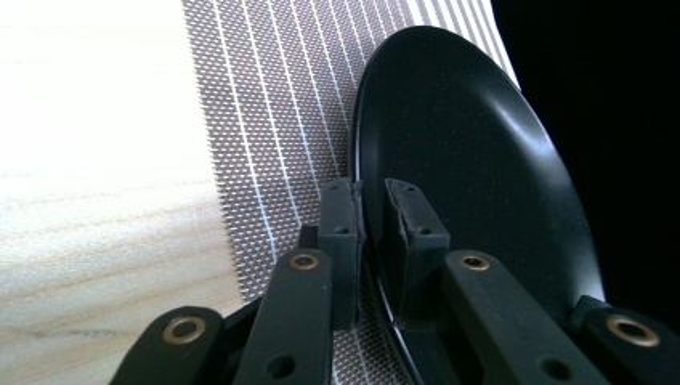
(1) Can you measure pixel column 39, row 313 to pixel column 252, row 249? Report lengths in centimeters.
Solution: 5
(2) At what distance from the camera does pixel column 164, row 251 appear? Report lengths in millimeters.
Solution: 95
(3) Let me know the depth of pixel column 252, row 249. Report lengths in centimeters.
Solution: 11
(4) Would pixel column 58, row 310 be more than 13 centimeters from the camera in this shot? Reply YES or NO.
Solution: NO
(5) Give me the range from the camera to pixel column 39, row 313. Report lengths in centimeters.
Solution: 8
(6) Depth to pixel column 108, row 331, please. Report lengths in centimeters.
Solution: 8
